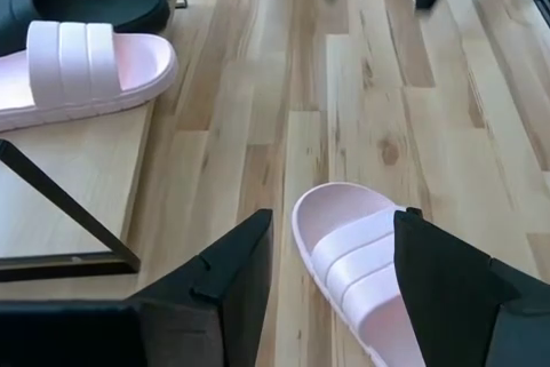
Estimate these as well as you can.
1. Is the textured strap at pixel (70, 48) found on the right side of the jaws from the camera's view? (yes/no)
no
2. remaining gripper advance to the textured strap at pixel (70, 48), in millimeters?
about 257 millimetres
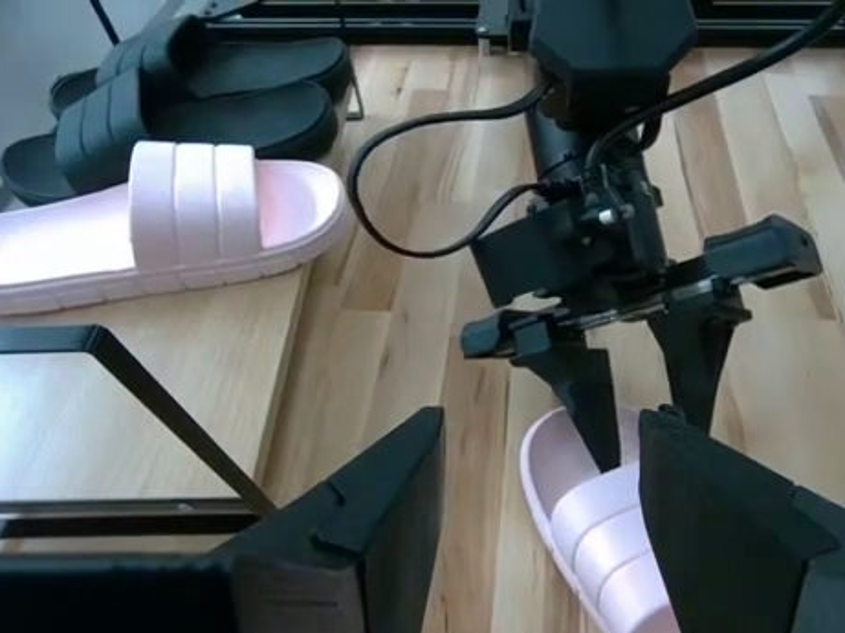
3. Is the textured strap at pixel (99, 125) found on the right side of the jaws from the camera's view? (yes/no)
no
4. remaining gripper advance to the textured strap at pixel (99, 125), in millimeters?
about 324 millimetres
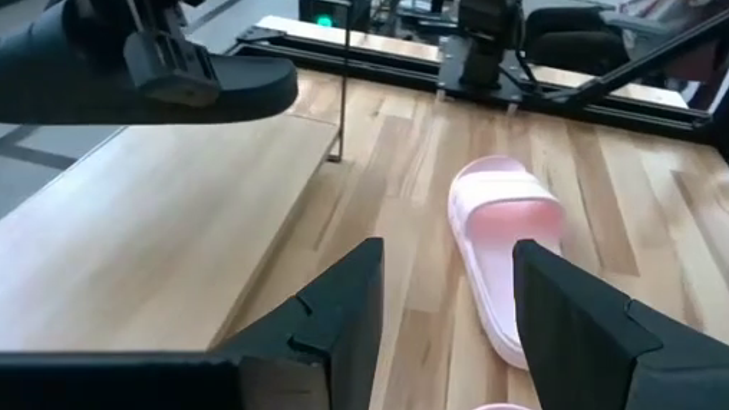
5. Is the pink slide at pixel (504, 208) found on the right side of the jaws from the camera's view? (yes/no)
yes
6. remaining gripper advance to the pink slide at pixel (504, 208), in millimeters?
about 330 millimetres
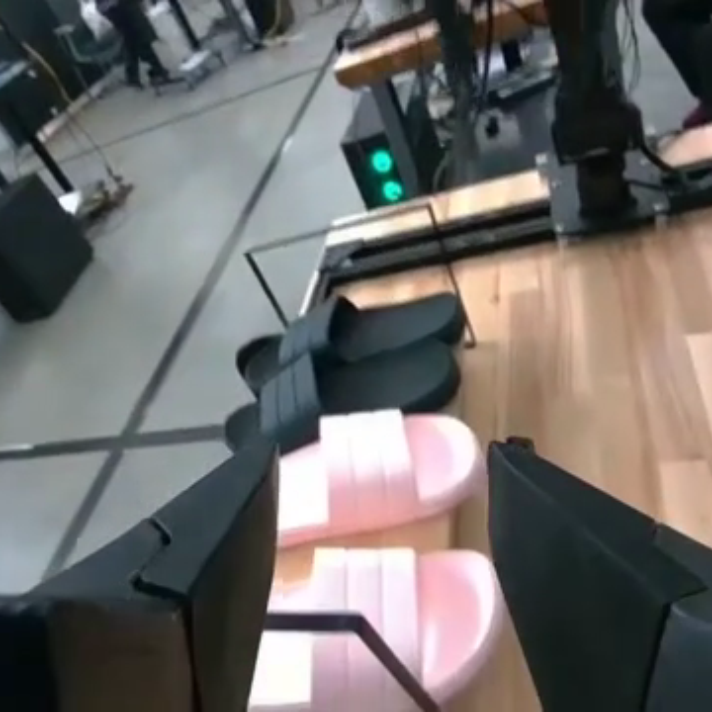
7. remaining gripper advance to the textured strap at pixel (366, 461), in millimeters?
about 355 millimetres
